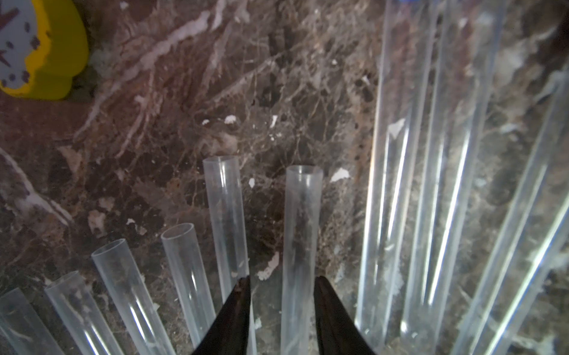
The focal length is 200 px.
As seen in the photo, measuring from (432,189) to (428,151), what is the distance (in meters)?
0.015

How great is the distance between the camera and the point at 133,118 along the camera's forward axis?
0.318ft

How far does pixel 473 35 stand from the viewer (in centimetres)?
7.3

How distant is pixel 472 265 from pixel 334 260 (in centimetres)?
6.0

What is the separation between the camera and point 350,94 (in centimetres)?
8.2

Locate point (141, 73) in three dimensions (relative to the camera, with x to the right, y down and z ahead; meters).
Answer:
(-0.067, -0.045, 0.091)

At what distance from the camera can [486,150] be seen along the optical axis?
81 millimetres

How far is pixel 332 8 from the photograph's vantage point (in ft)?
0.249

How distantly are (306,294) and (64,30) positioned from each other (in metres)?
0.158

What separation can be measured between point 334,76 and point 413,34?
0.030 metres

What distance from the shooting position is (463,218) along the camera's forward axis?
3.50 inches

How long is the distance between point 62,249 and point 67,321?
0.051 metres

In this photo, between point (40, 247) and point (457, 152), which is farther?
point (40, 247)

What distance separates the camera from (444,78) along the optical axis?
0.077 metres

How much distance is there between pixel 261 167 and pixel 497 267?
11.2 centimetres

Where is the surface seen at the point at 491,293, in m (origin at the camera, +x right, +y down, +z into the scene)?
(0.093, 0.049, 0.095)

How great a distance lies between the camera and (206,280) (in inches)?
4.38

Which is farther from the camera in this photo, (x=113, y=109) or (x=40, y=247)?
(x=40, y=247)

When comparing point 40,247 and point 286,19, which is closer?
point 286,19

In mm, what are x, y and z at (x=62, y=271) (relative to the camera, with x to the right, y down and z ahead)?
(-144, 57, 130)

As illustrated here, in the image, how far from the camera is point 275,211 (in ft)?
0.326
